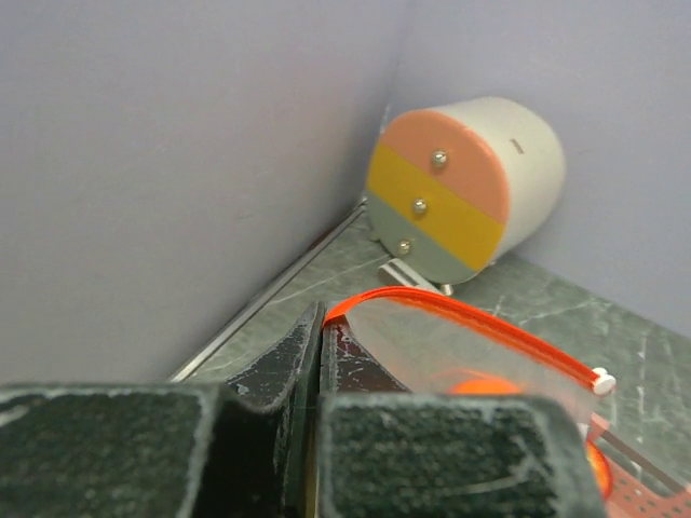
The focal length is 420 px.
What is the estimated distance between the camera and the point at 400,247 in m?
0.631

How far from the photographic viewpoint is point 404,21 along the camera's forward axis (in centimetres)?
61.7

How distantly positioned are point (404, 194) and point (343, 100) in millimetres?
153

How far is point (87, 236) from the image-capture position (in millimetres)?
315

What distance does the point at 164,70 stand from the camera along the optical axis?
1.001 feet

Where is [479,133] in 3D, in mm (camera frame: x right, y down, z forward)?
(161, -153, 500)

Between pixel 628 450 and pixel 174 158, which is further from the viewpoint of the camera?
pixel 628 450

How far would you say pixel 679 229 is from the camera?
0.602 meters

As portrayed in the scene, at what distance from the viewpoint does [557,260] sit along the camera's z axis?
2.387ft

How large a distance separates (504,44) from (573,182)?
23.0 centimetres

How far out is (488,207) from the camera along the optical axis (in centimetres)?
51.3

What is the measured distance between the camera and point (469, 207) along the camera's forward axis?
53.3 centimetres

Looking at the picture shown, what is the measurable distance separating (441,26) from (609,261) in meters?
0.456

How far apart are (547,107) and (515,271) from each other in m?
0.269

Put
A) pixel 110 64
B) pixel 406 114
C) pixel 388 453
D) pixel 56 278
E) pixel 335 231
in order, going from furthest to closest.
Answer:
pixel 335 231 > pixel 406 114 > pixel 56 278 > pixel 110 64 > pixel 388 453

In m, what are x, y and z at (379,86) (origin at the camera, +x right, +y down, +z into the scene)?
(0.054, -0.272, 0.654)

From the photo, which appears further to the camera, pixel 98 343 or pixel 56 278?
pixel 98 343

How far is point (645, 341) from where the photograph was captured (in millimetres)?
660

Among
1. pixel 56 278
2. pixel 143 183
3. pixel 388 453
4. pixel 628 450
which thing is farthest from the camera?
pixel 628 450

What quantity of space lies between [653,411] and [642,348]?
117 mm

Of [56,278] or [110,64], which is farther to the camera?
[56,278]

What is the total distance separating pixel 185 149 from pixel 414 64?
17.91 inches

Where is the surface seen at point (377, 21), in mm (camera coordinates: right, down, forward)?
(43, -313, 545)
